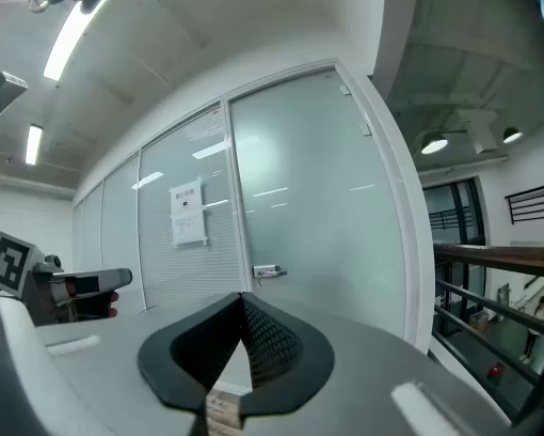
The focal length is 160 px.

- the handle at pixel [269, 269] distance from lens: 86.6 cm
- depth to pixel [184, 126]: 111.5 cm
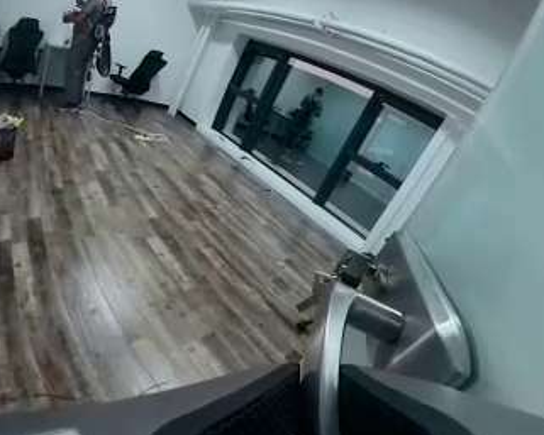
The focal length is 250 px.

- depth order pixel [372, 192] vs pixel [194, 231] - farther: pixel [372, 192]
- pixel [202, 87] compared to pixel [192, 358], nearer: pixel [192, 358]
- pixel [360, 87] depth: 280.1 cm
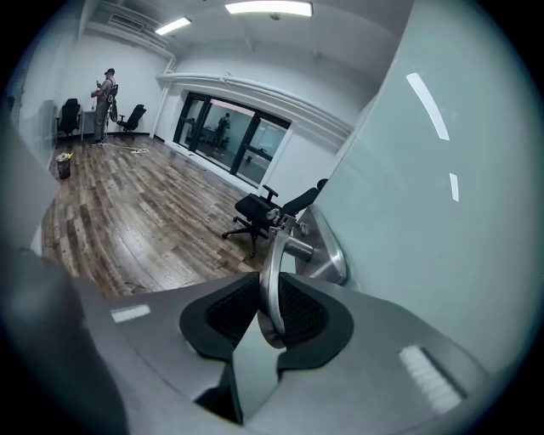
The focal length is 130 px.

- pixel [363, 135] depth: 14.4 cm
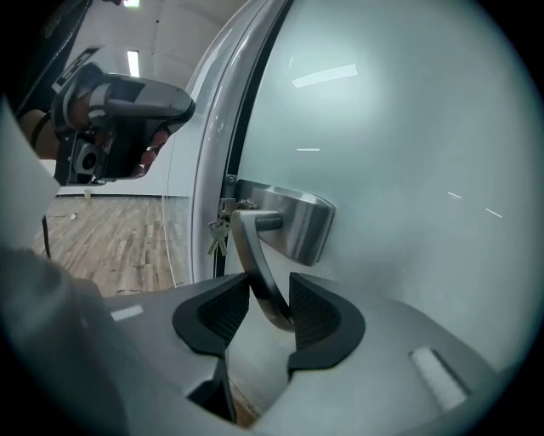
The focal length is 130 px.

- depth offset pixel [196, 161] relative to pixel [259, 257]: 6.8 cm
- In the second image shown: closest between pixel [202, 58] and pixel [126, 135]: pixel [126, 135]
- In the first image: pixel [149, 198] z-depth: 114.4 cm
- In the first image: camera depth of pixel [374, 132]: 74.0 cm
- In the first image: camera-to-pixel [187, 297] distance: 96.1 cm
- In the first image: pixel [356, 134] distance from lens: 79.3 cm
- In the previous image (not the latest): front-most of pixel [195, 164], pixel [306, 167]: pixel [306, 167]
